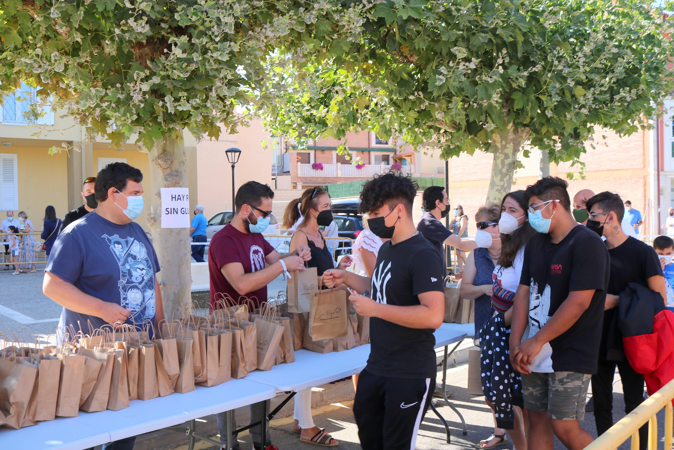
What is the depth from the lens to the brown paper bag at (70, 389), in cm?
249.6
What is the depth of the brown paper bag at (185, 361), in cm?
286.9
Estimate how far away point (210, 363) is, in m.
2.977
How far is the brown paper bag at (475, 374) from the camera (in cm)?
379.9
